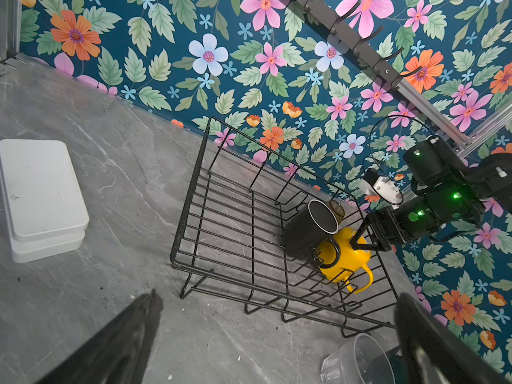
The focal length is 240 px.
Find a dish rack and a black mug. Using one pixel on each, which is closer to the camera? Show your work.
Dish rack: pixel (241, 201), depth ≈ 57.2 cm
Black mug: pixel (313, 225), depth ≈ 47.2 cm
Depths: 47.2 < 57.2
Closer to the camera: black mug
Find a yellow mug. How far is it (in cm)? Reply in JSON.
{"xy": [352, 259], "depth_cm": 49.6}
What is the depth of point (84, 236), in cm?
31.9
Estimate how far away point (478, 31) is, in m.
0.618
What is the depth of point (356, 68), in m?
0.642
